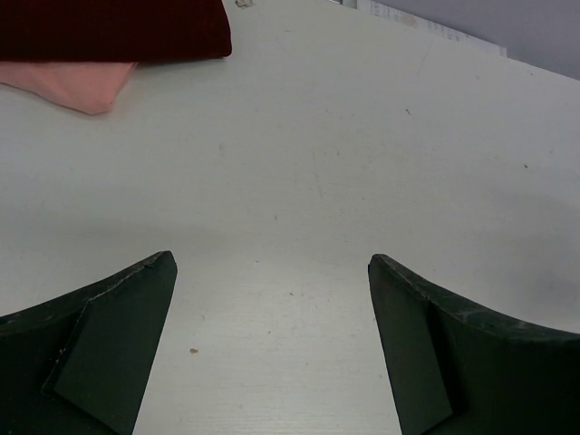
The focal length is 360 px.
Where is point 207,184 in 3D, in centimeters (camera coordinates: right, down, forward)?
(-7.9, -3.8, 37.0)

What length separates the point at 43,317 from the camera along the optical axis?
0.262ft

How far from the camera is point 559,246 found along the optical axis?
493 mm

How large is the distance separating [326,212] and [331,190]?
1.13 inches

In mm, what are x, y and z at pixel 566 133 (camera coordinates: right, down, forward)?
(472, -145, 586)

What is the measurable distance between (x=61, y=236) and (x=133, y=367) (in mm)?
253

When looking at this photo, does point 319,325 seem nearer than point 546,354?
No

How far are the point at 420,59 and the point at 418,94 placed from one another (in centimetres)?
7.3

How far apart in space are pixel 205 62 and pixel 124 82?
0.315ft

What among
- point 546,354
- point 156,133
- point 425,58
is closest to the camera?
point 546,354

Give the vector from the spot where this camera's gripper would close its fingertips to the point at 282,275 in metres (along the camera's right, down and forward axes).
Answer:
(0.004, 0.039, 0.212)

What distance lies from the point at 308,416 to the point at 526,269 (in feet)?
1.132

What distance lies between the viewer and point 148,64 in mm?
395

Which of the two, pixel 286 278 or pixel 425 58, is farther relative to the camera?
pixel 425 58

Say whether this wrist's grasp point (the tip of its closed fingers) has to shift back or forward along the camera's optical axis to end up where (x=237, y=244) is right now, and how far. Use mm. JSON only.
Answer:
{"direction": "forward", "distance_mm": 209}

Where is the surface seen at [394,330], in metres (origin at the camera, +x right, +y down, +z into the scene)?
(0.036, 0.036, 0.115)

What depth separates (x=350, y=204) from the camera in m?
0.413

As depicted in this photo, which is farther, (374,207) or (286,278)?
(374,207)

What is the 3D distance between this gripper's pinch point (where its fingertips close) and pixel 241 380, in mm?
213

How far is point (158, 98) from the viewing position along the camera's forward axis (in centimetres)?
38.6

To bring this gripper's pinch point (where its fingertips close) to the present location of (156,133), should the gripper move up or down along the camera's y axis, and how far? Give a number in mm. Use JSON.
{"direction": "up", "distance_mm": 108}

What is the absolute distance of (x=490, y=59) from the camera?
0.592 m

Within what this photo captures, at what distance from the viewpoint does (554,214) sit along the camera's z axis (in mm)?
512

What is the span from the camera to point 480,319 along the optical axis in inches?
3.08

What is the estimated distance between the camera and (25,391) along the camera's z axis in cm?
6.7

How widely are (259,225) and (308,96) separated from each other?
0.614 feet

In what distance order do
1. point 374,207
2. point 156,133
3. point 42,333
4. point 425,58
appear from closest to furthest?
point 42,333, point 156,133, point 374,207, point 425,58
